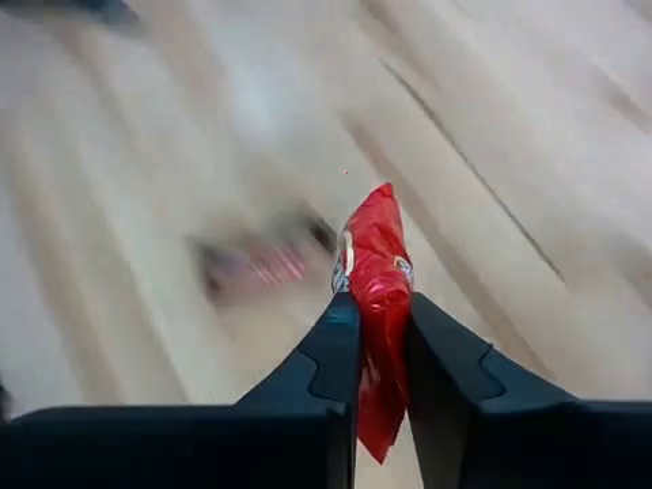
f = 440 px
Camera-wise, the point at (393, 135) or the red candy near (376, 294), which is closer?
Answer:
the red candy near (376, 294)
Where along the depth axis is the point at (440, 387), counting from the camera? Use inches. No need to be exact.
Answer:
3 in
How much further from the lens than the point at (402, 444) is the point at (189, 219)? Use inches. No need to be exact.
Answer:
3 in
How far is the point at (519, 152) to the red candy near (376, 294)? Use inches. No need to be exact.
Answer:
7 in
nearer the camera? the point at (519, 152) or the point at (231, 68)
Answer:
the point at (519, 152)
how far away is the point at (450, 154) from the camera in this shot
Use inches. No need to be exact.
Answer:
10 in
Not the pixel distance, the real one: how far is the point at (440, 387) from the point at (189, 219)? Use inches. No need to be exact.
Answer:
10 in
